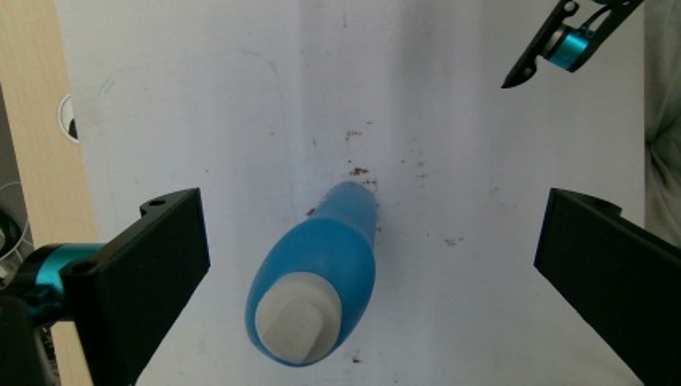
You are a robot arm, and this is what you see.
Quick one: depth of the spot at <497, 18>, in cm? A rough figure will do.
~29 cm

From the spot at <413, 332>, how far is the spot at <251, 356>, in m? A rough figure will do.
~0.16 m

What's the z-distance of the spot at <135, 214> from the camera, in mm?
~335 mm

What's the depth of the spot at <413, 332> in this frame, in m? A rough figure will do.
~0.32 m

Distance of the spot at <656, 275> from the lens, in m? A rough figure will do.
~0.06 m

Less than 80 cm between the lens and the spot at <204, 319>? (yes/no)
Yes

